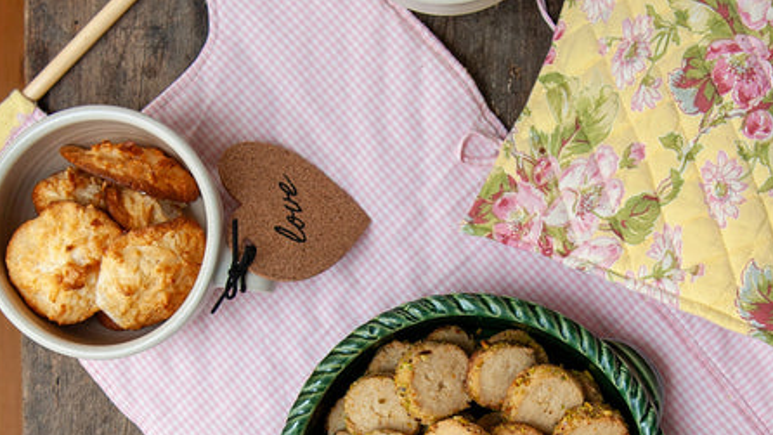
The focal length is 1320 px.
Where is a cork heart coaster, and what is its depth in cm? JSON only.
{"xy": [290, 210], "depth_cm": 72.9}
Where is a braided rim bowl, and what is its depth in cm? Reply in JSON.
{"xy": [562, 347], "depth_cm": 70.9}
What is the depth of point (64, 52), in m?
0.746
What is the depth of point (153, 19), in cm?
75.7
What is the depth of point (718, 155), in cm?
69.0
